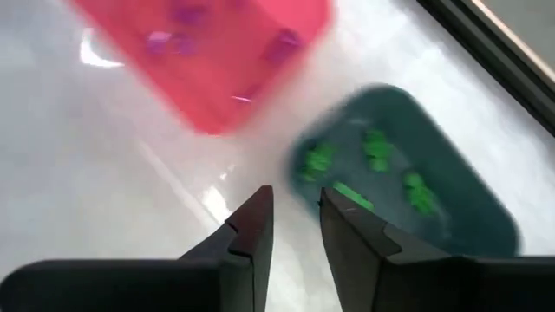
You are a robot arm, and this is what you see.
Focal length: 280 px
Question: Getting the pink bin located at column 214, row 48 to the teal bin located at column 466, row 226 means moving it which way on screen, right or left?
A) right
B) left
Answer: A

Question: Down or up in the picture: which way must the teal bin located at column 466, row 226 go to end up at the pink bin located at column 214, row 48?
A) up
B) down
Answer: A

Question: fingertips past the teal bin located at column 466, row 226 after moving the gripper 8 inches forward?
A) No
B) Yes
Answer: B

